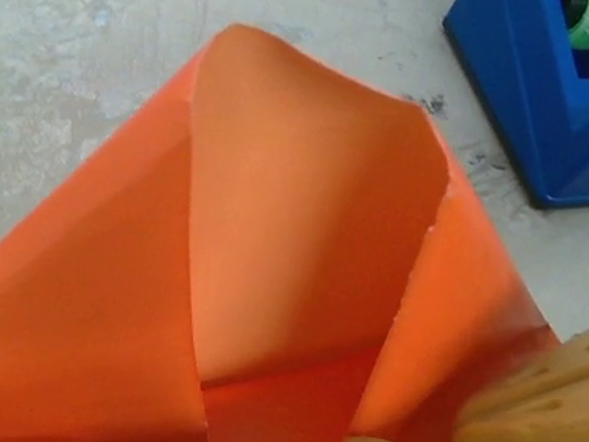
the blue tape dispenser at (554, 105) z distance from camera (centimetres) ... 34.5
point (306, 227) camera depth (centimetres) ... 9.8
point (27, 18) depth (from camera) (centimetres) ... 34.0
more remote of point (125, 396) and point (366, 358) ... point (366, 358)
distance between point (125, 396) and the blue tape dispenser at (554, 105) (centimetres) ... 31.7
